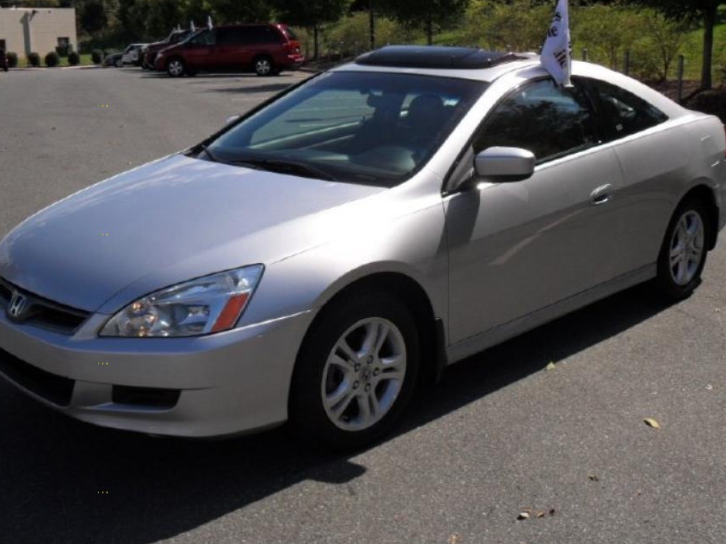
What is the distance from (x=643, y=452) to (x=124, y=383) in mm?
2132

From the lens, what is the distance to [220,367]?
11.6ft

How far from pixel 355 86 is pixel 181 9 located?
68.2 meters

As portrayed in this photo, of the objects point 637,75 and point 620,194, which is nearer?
point 620,194

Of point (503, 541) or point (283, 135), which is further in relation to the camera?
point (283, 135)

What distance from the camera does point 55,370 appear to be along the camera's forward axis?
362 centimetres

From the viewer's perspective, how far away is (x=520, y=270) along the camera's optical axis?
4.66 metres

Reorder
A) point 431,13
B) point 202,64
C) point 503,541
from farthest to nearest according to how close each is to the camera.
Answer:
1. point 202,64
2. point 431,13
3. point 503,541

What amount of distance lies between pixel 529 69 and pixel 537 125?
32cm

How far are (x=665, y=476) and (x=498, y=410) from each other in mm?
870

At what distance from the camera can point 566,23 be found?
199 inches

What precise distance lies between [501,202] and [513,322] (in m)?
0.60

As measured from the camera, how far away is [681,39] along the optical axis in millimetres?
21071

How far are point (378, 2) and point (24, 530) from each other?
1093 inches

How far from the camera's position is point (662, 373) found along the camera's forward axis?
4.95m

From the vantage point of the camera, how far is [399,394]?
13.7ft

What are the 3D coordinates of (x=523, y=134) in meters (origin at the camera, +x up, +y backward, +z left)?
(0.68, -4.81, -0.79)

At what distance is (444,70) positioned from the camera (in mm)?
5013

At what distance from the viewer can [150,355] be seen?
3498 mm

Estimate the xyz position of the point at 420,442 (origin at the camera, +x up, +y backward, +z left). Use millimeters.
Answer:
(-727, -4186, -244)

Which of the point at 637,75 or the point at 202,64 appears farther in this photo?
the point at 202,64

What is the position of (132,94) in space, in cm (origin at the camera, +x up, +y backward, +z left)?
(480, -2637, 623)

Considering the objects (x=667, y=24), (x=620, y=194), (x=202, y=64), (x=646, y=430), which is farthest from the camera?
(x=202, y=64)
